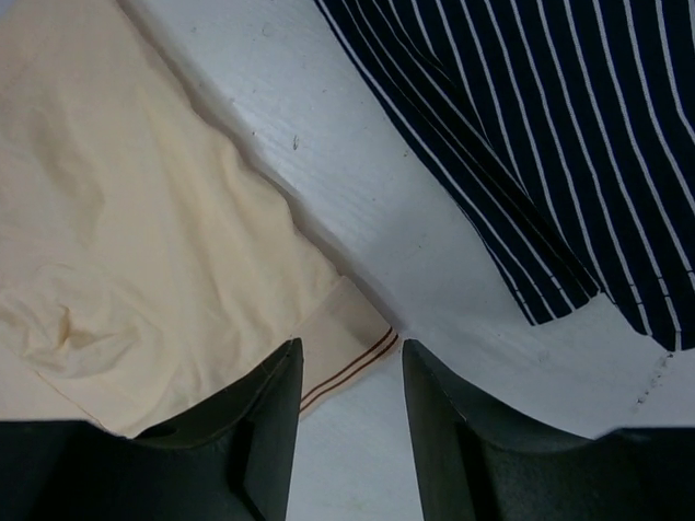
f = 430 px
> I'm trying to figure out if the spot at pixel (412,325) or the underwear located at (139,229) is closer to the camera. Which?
The spot at pixel (412,325).
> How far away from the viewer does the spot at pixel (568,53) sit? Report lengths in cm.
12 centimeters.
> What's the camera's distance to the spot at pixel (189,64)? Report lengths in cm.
17 centimeters.
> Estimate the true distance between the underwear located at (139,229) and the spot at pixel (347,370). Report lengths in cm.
12 centimeters.
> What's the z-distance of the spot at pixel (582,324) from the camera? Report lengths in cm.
15 centimeters.
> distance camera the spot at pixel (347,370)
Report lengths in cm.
19 centimeters.
